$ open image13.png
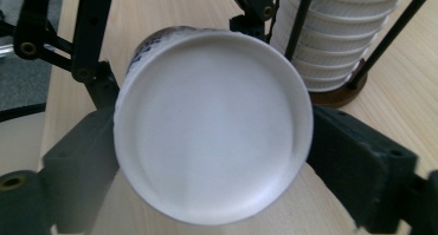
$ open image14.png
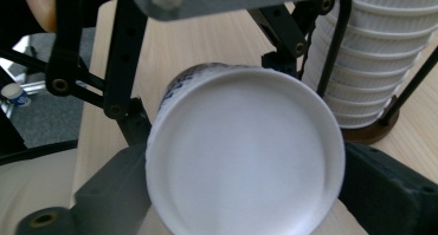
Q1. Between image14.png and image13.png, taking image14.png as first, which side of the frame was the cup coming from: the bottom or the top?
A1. the bottom

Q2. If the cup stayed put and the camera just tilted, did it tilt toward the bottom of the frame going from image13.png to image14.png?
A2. no

